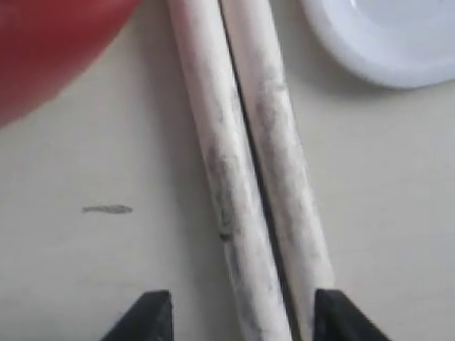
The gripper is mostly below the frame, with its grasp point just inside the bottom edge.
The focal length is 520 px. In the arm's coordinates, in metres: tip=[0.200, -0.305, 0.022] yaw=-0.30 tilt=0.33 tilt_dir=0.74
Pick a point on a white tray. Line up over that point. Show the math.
White tray: at (432, 24)
Going straight down, the gripper lands at: (224, 289)
Offset right in the picture ~ 0.065 m
Offset up in the picture ~ 0.080 m
Picture right, in the arm's axes = (cos(yaw), sin(yaw)) = (cos(-0.30), sin(-0.30)) = (0.955, -0.296)
Picture up, in the arm's axes = (-sin(yaw), cos(yaw)) = (0.296, 0.955)
Move = offset right * picture right + offset up * picture up = 0.065 * (0.955, -0.296) + 0.080 * (0.296, 0.955) = (0.086, 0.057) m
Target = tip + move = (0.200, -0.305) + (0.086, 0.057) = (0.286, -0.248) m
Length of the move = sqrt(0.086**2 + 0.057**2) = 0.103 m
Lined up before the move (within 0.02 m)? 0.103 >= 0.02, so no
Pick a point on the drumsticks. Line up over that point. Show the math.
Drumsticks: at (222, 172)
Going straight down, the gripper lands at: (224, 289)
Offset right in the picture ~ 0.000 m
Offset up in the picture ~ 0.035 m
Picture right, in the arm's axes = (cos(yaw), sin(yaw)) = (cos(-0.30), sin(-0.30)) = (0.955, -0.296)
Picture up, in the arm's axes = (-sin(yaw), cos(yaw)) = (0.296, 0.955)
Move = offset right * picture right + offset up * picture up = 0.000 * (0.955, -0.296) + 0.035 * (0.296, 0.955) = (0.010, 0.033) m
Target = tip + move = (0.200, -0.305) + (0.010, 0.033) = (0.210, -0.272) m
Length of the move = sqrt(0.010**2 + 0.033**2) = 0.034 m
Lined up before the move (within 0.02 m)? 0.034 >= 0.02, so no
